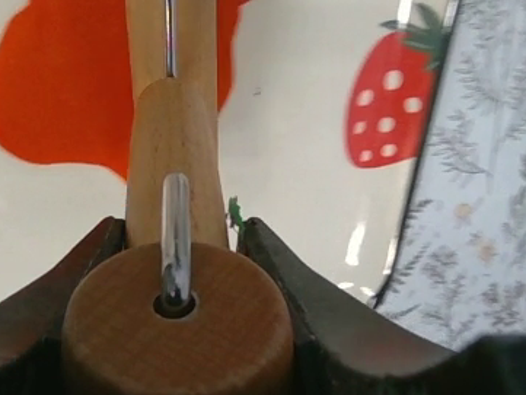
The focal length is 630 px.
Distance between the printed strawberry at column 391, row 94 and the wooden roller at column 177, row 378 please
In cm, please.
25.5
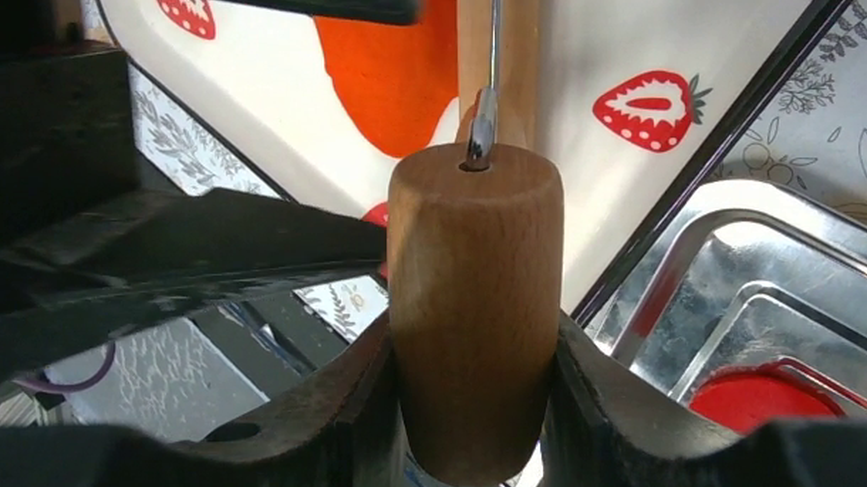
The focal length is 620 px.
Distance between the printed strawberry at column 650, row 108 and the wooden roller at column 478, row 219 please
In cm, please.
15.9
